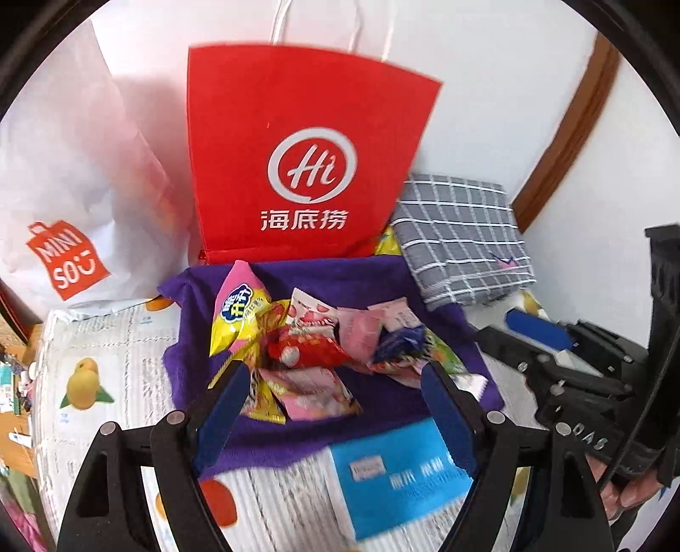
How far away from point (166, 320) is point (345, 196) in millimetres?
249

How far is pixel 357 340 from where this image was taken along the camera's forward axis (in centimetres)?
27.3

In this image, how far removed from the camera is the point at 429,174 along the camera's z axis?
41.1cm

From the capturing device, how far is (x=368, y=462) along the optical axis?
6.67 inches

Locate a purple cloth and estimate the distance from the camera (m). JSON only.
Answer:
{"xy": [366, 280], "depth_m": 0.347}

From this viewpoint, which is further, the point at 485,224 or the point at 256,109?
the point at 485,224

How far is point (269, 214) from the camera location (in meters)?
0.259

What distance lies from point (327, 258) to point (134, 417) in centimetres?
30.0

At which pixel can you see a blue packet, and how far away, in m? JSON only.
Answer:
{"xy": [395, 471], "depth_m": 0.166}

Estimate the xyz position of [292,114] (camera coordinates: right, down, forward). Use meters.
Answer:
(-0.035, -0.149, 0.176)

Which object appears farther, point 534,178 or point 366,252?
point 534,178

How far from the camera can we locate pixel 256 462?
17.6cm

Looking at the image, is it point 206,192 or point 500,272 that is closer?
point 206,192

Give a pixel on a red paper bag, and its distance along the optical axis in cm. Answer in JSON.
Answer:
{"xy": [306, 153], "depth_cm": 21.1}

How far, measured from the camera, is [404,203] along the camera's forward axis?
0.380 metres

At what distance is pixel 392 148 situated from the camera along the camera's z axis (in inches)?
9.10

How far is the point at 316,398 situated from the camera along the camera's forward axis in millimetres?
195

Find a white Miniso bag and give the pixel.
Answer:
[72, 204]

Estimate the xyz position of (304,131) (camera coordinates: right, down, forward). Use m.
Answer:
(-0.026, -0.140, 0.192)

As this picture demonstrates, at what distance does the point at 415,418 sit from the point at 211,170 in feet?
0.974

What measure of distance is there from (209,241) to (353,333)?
0.619 ft

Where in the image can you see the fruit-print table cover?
(98, 382)
